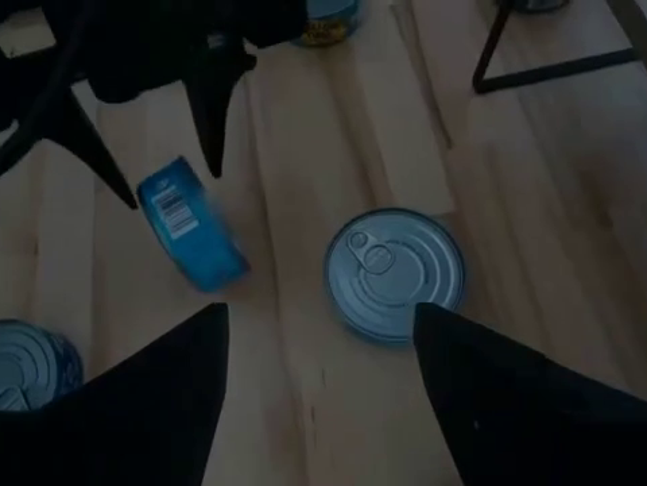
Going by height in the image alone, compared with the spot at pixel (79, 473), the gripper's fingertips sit higher.
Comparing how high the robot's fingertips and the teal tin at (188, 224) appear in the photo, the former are lower.
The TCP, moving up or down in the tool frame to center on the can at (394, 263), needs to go 2in down.
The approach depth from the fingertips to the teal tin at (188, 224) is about 5in.
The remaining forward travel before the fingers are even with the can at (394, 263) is 6in.
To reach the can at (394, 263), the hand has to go right.
